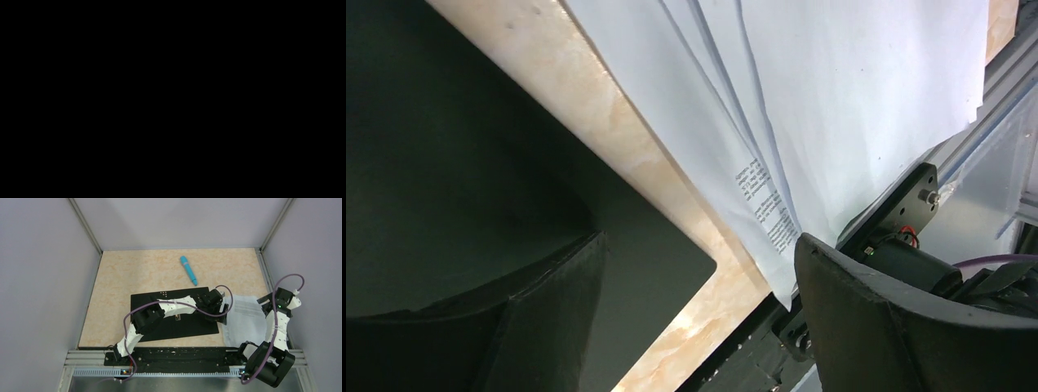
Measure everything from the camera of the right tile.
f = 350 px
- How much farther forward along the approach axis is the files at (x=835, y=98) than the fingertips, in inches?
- 4.0 inches.
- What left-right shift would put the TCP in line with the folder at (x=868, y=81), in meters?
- 0.109 meters right.
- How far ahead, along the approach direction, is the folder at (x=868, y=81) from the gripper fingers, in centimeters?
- 11.9 centimeters.
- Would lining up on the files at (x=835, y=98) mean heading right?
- Yes.
